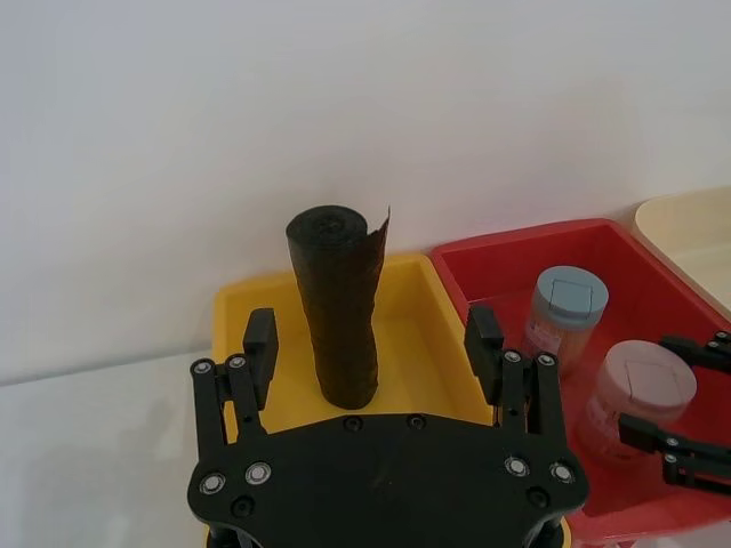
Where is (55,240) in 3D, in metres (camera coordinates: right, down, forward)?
(-0.215, -0.025, 0.310)

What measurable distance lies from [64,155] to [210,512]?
26.5cm

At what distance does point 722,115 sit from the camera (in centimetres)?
40.5

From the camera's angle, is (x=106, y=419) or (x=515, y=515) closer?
(x=515, y=515)

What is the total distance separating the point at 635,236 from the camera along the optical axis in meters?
0.420

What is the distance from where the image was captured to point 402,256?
0.404 metres

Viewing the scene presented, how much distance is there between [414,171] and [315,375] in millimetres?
190

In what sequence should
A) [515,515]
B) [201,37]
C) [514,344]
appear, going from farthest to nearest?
[514,344]
[201,37]
[515,515]

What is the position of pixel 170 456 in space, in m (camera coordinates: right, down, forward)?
(-0.149, 0.139, 0.344)

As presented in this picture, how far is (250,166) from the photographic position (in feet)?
1.040

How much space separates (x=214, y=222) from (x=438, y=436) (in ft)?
0.870

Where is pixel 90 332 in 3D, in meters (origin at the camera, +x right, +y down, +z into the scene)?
(-0.232, 0.048, 0.377)

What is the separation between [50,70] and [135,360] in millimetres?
257

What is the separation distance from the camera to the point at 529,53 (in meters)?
0.320

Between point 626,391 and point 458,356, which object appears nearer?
point 626,391

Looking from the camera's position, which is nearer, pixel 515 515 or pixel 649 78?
pixel 515 515

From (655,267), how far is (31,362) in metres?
0.536

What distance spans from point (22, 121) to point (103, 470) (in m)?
0.248

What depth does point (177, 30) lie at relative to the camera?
0.253m

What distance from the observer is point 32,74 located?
0.808 ft

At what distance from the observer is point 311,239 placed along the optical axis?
257 mm

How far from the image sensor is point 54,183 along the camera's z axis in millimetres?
285

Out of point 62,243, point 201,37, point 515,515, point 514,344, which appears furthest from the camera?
point 514,344
